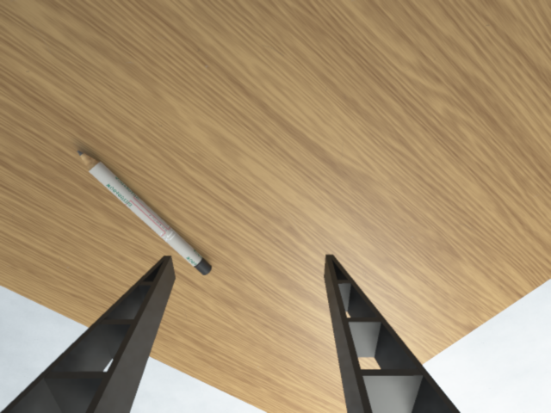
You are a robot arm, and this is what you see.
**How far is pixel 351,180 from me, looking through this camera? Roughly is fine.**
233 millimetres

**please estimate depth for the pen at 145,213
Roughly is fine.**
231 millimetres

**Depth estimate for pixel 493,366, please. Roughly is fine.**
330 millimetres

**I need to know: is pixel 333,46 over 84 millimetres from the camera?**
yes

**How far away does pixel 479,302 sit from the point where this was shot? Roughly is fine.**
287 millimetres

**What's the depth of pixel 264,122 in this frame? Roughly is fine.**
213 millimetres

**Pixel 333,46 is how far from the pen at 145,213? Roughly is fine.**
159 millimetres

